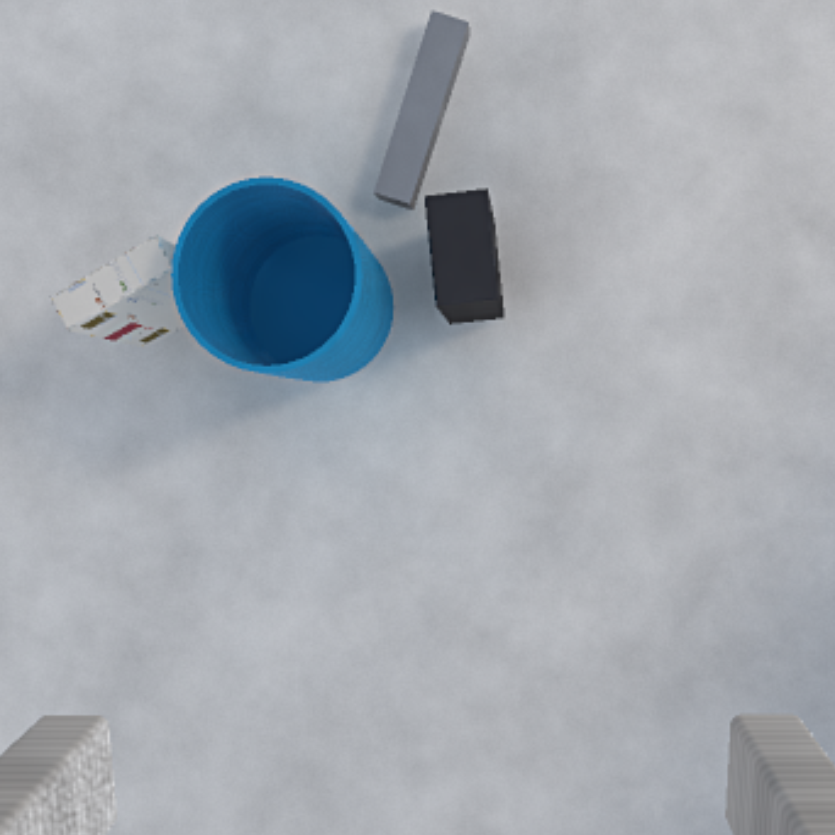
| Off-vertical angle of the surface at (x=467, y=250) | 90 degrees |
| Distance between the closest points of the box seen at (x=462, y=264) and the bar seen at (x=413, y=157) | 16 millimeters |
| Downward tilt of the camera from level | 82 degrees |
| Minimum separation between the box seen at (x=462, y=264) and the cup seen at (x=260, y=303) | 25 millimeters |
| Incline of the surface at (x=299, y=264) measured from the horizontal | 0 degrees |
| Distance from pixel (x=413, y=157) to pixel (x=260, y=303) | 102 millimeters |
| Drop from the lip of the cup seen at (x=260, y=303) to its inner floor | 85 millimeters |
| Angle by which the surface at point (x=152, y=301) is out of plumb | 0 degrees |
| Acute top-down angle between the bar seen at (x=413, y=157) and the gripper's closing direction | 71 degrees |
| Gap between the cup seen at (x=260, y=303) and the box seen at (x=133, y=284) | 4 millimeters |
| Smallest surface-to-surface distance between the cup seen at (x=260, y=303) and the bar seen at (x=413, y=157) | 23 millimeters |
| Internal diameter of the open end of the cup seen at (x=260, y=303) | 71 millimeters |
